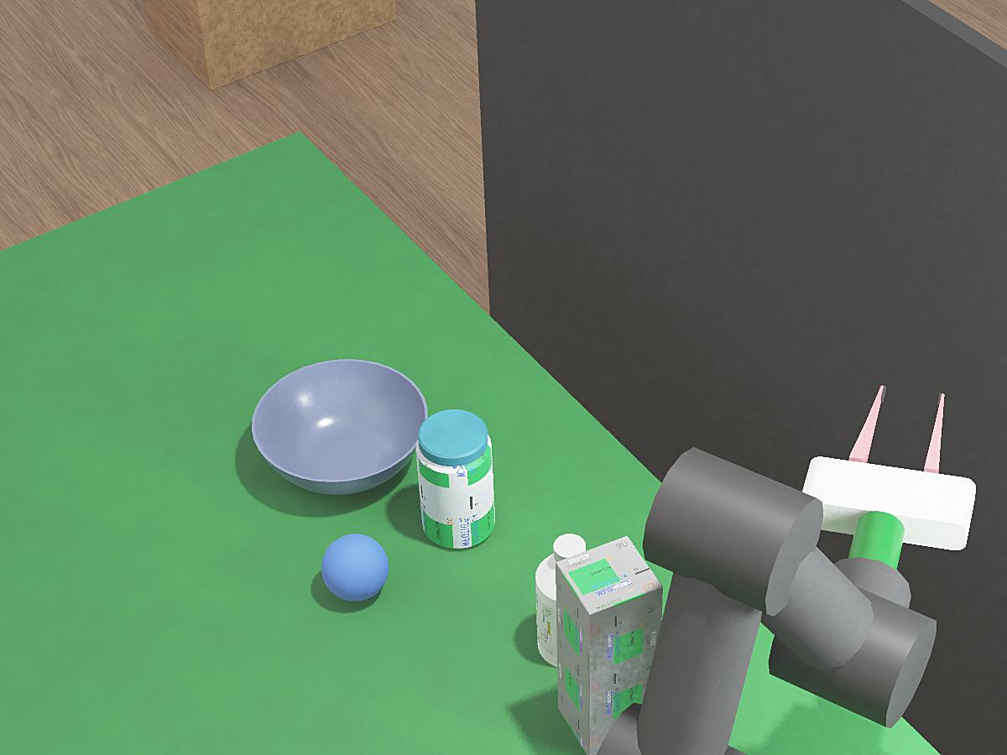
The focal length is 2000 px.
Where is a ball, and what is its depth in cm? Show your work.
Position in the image: (355, 567)
Edges: (354, 533), (354, 601)
Span in pixels = 601 - 533 = 68 px
True span ≈ 6.6 cm
Depth = focal length × true span / span in pixels = 2000 × 6.6 / 68 = 194.1 cm
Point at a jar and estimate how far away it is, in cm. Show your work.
Position in the image: (456, 479)
Edges: (451, 409), (458, 547)
Span in pixels = √((458 - 451)² + (547 - 409)²) = 138 px
True span ≈ 14.5 cm
Depth = focal length × true span / span in pixels = 2000 × 14.5 / 138 = 210.1 cm
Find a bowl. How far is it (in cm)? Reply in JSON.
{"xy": [339, 425], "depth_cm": 216.9}
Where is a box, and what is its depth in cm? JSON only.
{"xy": [604, 636], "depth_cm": 173.2}
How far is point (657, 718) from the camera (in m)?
1.63
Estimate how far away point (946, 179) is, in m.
1.95
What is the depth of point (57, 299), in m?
2.35
